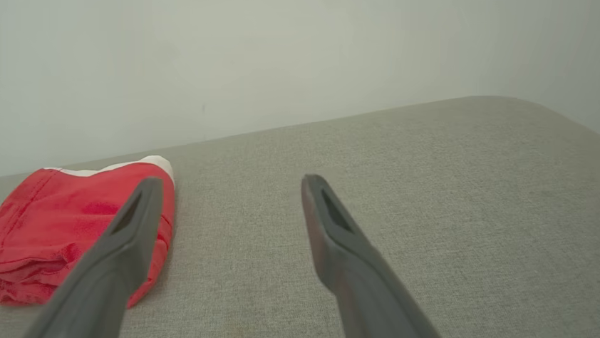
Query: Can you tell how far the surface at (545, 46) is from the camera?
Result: approximately 65.3 cm
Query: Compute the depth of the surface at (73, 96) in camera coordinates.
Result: approximately 59.8 cm
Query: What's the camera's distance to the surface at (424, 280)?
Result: approximately 25.1 cm
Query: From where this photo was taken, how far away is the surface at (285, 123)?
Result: approximately 66.9 cm
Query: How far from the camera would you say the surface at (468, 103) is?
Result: approximately 53.6 cm
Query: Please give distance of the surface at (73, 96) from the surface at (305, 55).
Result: approximately 43.7 cm
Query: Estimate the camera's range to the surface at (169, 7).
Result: approximately 55.3 cm
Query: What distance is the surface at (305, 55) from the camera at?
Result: approximately 61.6 cm
